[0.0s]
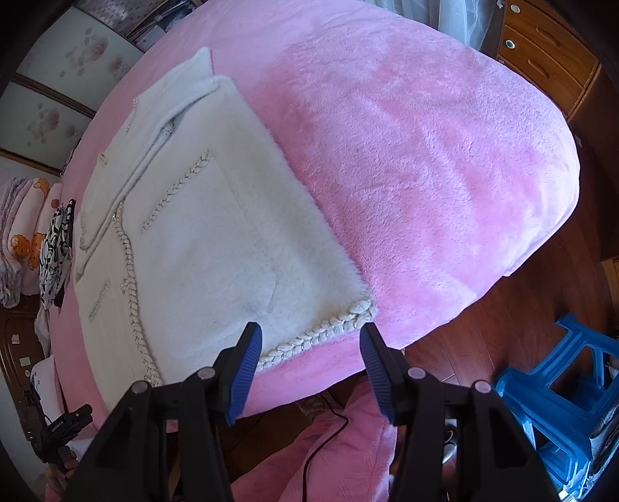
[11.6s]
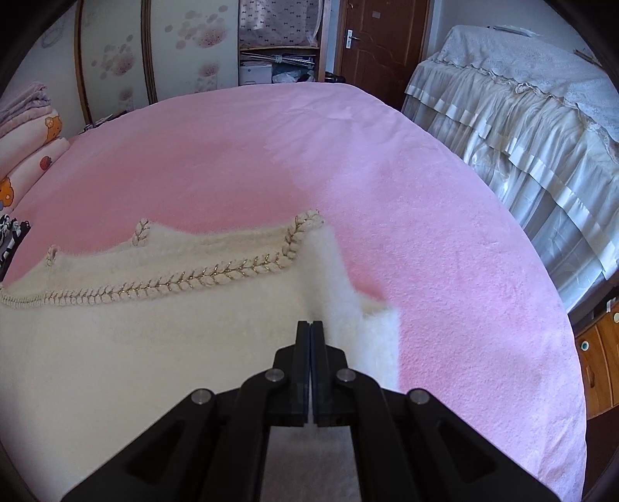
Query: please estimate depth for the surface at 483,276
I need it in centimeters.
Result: Roughly 18.7 centimeters.
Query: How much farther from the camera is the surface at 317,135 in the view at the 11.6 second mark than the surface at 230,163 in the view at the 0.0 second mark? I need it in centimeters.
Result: 16.4 centimeters.
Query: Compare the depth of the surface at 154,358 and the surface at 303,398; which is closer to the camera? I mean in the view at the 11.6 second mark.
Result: The surface at 303,398.
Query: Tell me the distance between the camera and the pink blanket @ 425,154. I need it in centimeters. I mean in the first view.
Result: Roughly 14.4 centimeters.
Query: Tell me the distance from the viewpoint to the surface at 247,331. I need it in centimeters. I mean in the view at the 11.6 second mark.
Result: Roughly 13.3 centimeters.
